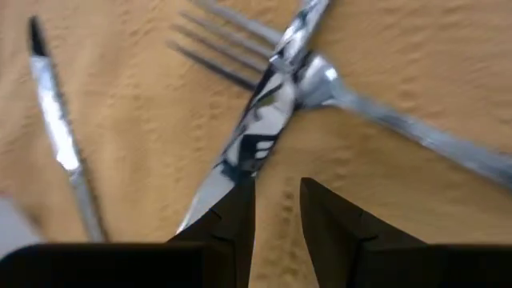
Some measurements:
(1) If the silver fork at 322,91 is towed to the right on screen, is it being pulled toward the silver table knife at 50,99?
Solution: no
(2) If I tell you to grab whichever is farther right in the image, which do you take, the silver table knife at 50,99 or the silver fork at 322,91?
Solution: the silver fork
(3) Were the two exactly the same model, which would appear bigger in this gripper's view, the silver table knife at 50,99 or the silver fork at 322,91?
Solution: the silver fork
